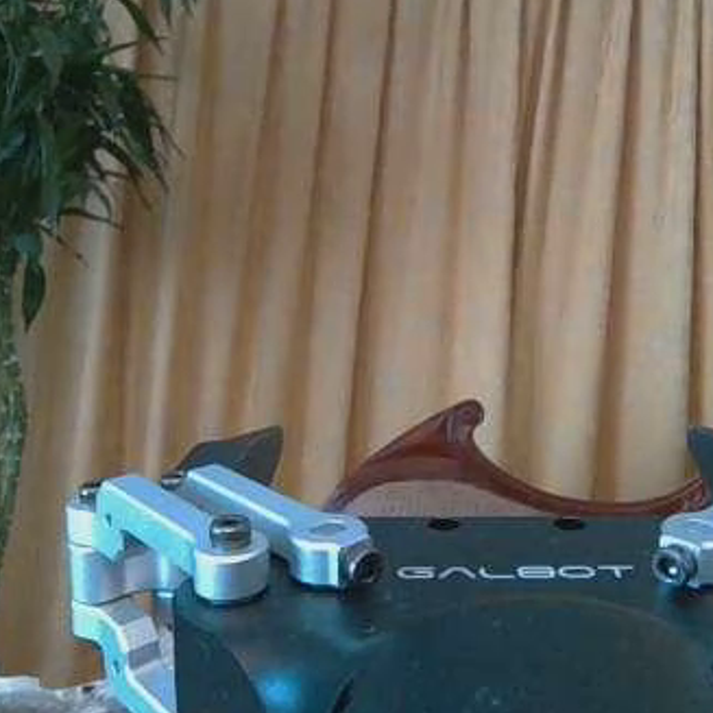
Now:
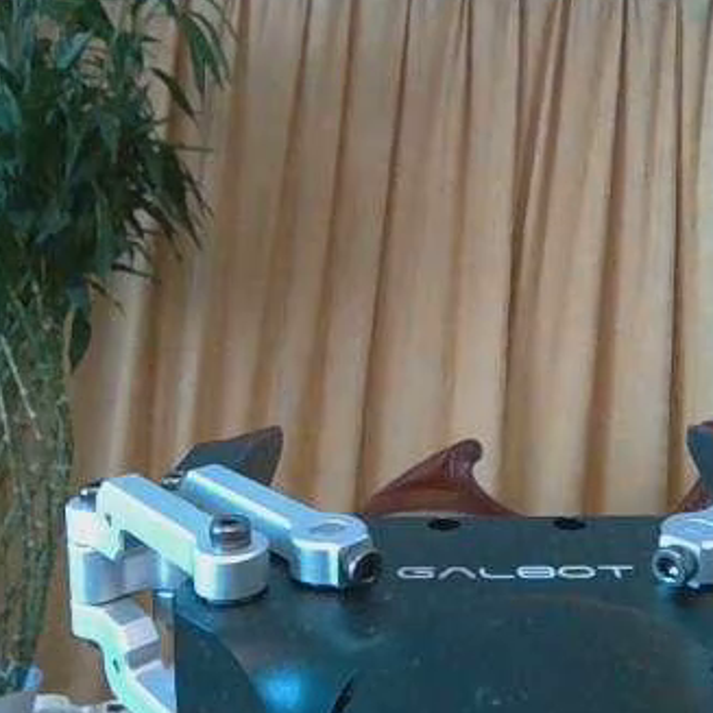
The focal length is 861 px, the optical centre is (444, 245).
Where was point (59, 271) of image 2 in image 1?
[3, 215]
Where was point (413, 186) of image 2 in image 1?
[406, 124]
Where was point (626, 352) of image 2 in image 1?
[642, 304]
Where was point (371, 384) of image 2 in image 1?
[362, 342]
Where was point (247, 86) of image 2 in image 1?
[222, 16]
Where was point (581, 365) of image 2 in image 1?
[592, 318]
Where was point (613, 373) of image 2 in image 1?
[627, 328]
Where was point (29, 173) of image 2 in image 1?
out of view
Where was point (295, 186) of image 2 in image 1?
[276, 126]
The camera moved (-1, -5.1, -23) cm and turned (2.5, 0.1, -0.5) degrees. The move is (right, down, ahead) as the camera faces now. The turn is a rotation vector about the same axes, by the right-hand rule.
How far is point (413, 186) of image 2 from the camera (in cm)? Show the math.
In image 1: (406, 124)
Lens distortion: small
Without the rotation = (406, 124) rotated by (-2.5, -0.1, 0.5) degrees = (406, 162)
Disparity in y = 162 − 186 = -24 px
Pixels from centre = 162 − 245 = -83 px
Depth = (focal length × move down − pixels from centre × move ahead) / disparity = (861 × (-5.1) − (-83) × (-23)) / (-24) = (-4391.1 − 1909) / (-24) = -6300.1 / (-24) = 262.5 cm
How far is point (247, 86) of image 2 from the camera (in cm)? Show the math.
In image 1: (222, 16)
Lens distortion: small
Without the rotation = (222, 16) rotated by (-2.5, -0.1, 0.5) degrees = (225, 54)
Disparity in y = 54 − 86 = -32 px
Pixels from centre = 54 − 245 = -191 px
Depth = (focal length × move down − pixels from centre × move ahead) / disparity = (861 × (-5.1) − (-191) × (-23)) / (-32) = (-4391.1 − 4393) / (-32) = -8784.1 / (-32) = 274.5 cm
